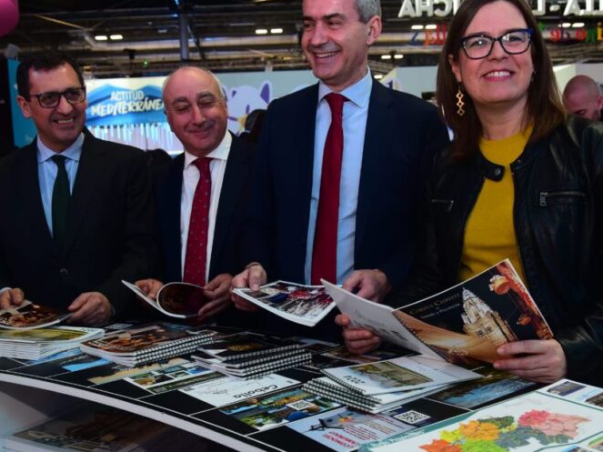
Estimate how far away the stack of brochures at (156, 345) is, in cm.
192.7
